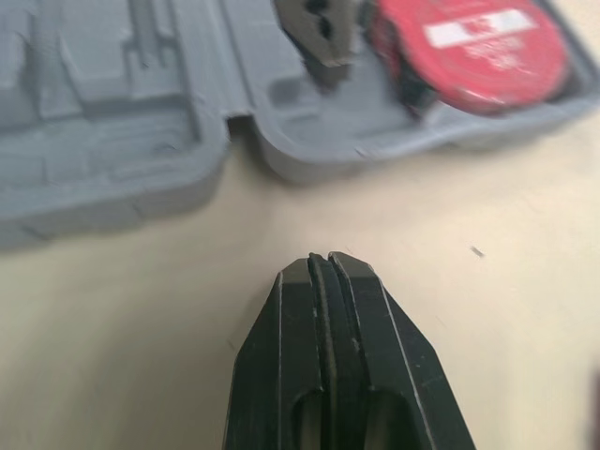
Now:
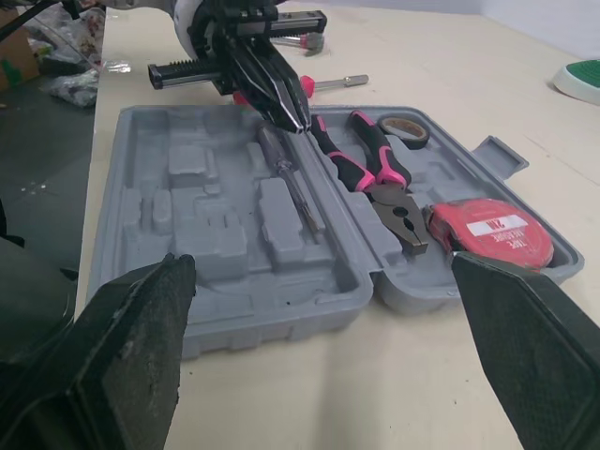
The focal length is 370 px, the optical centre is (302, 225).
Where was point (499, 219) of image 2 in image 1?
[486, 18]
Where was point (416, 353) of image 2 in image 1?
[300, 245]
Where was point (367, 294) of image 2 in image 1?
[210, 156]
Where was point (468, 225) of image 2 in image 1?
[429, 28]
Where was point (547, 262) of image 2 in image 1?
[550, 94]
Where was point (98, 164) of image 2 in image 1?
out of view
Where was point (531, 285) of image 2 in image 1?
on the gripper
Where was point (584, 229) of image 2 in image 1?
out of view
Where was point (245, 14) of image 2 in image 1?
out of view
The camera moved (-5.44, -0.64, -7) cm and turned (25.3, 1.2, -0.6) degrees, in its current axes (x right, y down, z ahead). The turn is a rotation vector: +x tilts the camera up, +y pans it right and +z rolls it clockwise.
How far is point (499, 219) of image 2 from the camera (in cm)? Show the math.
Match in image 1: (486, 18)
Lens distortion: small
Without the rotation = (486, 18) rotated by (-25.3, -1.2, 0.6) degrees = (455, 202)
Shift in x = 455 - 499 = -44 px
Pixels from centre = 455 - 302 = 153 px
Depth = (focal length * move right - pixels from centre * move ahead) / shift = (370 * (-5.44) - 153 * (-7)) / (-44) = (-2012.8 - (-1071)) / (-44) = -941.8 / (-44) = 21.4 cm
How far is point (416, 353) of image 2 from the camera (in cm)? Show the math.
Match in image 1: (300, 245)
Lens distortion: small
Without the rotation = (300, 245) rotated by (-25.3, -1.2, 0.6) degrees = (290, 425)
Shift in x = 290 - 416 = -126 px
Pixels from centre = 290 - 302 = -12 px
Depth = (focal length * move right - pixels from centre * move ahead) / shift = (370 * (-5.44) - (-12) * (-7)) / (-126) = (-2012.8 - 84) / (-126) = -2096.8 / (-126) = 16.6 cm
